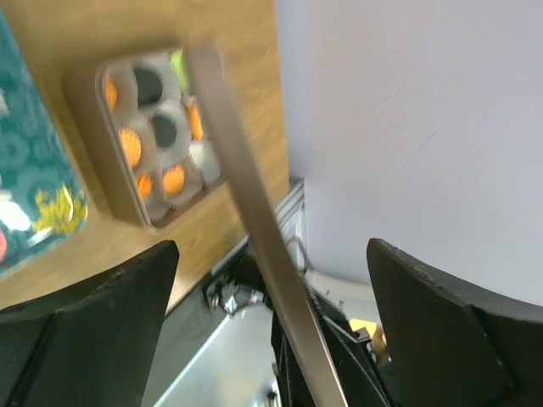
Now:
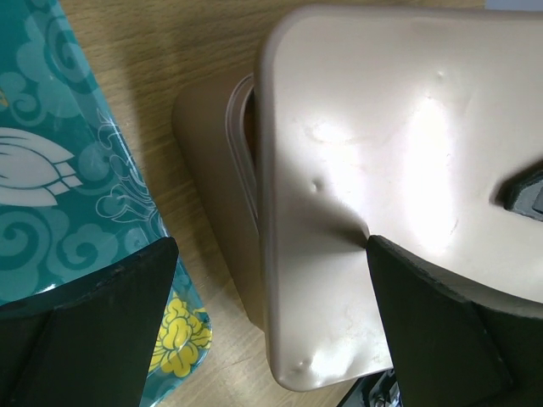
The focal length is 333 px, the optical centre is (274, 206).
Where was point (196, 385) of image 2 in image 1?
[77, 249]
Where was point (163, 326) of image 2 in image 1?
[56, 203]
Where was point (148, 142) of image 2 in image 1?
[47, 94]
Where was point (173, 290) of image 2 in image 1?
[63, 181]
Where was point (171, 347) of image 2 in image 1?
[61, 217]
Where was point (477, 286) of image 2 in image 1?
on the gripper
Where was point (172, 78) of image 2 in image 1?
[62, 61]
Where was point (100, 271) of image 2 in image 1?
on the gripper
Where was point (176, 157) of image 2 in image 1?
[64, 105]
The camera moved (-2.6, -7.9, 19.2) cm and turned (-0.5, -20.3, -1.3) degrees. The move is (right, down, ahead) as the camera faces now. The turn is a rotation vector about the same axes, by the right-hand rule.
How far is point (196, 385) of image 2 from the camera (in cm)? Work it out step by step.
Same point in image 1: (77, 249)
Lens distortion: small
Corrected for the turn = (77, 249) rotated by (0.5, 20.3, 1.3) degrees = (213, 238)
Parallax in y = 238 − 385 = -147 px
Pixels from centre = 238 − 206 = 32 px
Depth = (focal length × move down − pixels from centre × move ahead) / parallax = (333 × (-7.9) − 32 × 19.2) / (-147) = (-2630.7 − 614.4) / (-147) = -3245.1 / (-147) = 22.1 cm
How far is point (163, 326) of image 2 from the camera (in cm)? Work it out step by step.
Same point in image 1: (56, 203)
Lens distortion: small
Corrected for the turn = (56, 203) rotated by (0.5, 20.3, 1.3) degrees = (198, 198)
Parallax in y = 198 − 326 = -128 px
Pixels from centre = 198 − 206 = -8 px
Depth = (focal length × move down − pixels from centre × move ahead) / parallax = (333 × (-7.9) − (-8) × 19.2) / (-128) = (-2630.7 − (-153.6)) / (-128) = -2477.1 / (-128) = 19.4 cm
